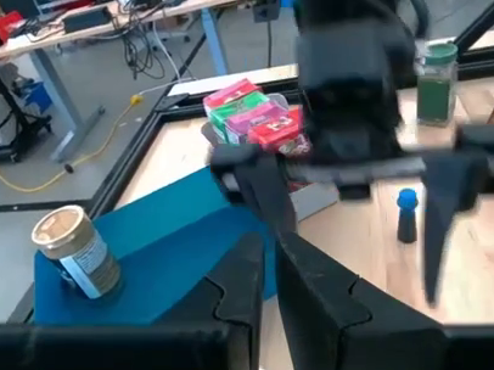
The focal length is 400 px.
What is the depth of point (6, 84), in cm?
288.2
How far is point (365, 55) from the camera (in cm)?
20.0
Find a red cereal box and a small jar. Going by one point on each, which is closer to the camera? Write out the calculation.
Red cereal box: pixel (276, 135), depth: about 42.6 cm
Small jar: pixel (437, 82), depth: about 52.7 cm
Comparison: 42.6 < 52.7
Answer: red cereal box
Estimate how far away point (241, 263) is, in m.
0.083
